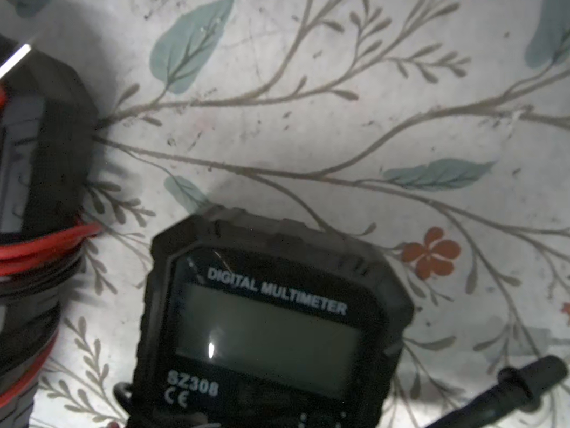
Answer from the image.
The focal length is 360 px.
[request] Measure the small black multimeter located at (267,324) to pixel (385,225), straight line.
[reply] About 4.7 centimeters.
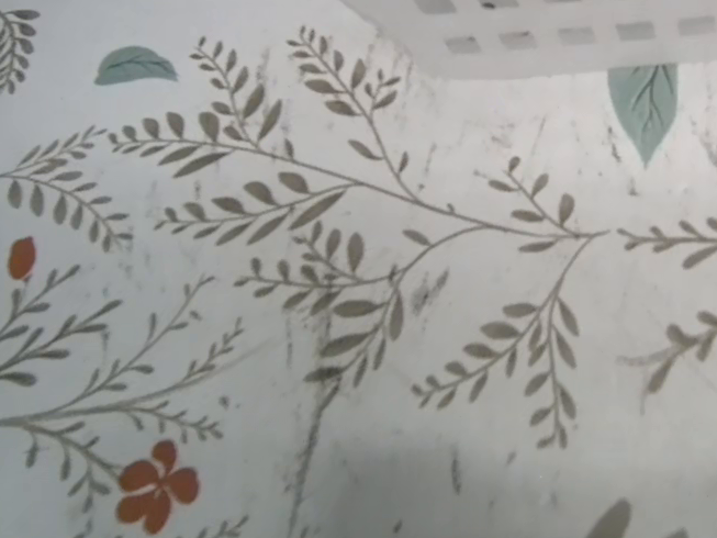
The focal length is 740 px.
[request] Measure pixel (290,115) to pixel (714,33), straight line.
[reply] About 9.3 centimeters.
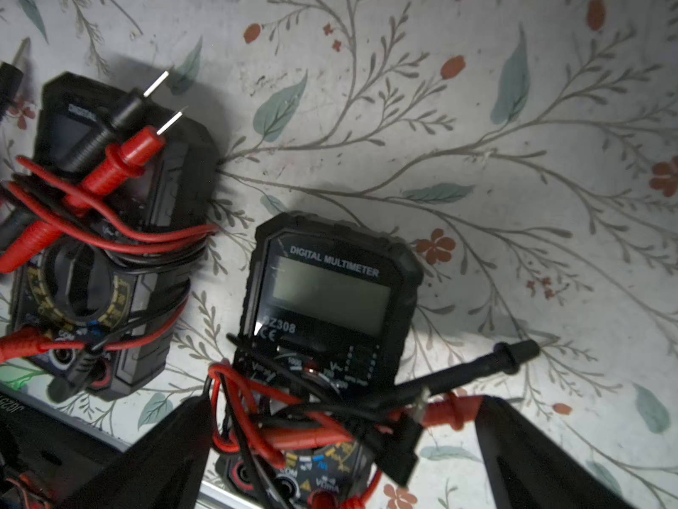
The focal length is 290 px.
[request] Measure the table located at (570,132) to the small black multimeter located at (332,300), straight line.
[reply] About 11.3 centimeters.
